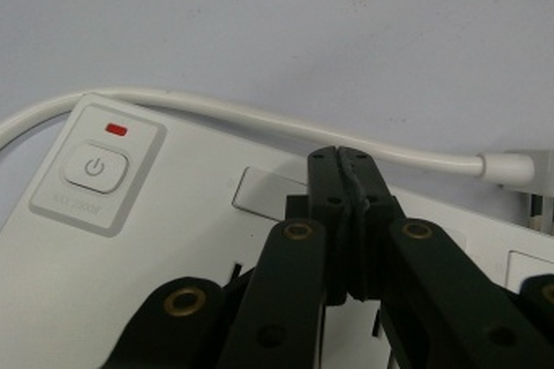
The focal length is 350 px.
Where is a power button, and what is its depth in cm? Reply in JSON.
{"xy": [96, 165], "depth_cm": 10.9}
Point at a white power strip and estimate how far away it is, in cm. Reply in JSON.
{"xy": [120, 232], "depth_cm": 10.5}
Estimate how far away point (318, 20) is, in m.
0.17
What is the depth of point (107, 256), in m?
0.10
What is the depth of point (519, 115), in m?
0.16
